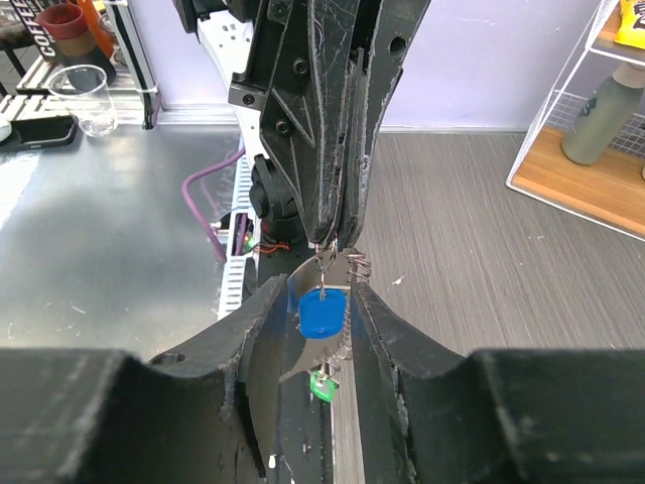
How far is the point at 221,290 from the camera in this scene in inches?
20.72

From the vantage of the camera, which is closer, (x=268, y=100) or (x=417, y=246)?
(x=268, y=100)

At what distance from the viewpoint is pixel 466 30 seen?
2.163 feet

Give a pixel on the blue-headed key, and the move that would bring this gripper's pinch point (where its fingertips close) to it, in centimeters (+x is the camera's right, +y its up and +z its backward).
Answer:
(324, 311), offset (0.3, -1.0, -1.2)

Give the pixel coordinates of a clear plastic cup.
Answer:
(84,96)

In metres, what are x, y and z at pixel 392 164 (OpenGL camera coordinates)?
(0.118, 0.132, -0.681)

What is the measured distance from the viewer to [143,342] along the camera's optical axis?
47.8cm

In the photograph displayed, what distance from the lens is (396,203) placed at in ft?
2.063

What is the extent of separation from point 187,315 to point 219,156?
296 mm

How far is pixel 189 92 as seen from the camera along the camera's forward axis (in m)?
0.720

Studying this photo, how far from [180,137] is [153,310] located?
1.111ft

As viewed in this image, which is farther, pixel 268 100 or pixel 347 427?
pixel 347 427

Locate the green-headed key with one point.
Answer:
(323, 385)

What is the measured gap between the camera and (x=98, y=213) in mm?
594

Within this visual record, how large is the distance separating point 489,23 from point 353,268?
2.197 ft

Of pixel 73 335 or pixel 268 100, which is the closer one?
pixel 268 100

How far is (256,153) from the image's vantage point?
464 mm

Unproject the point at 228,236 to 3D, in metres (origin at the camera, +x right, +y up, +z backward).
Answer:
(-0.141, 0.007, -0.582)

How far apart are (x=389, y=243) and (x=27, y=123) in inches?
26.14

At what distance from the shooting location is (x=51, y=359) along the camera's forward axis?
34 mm
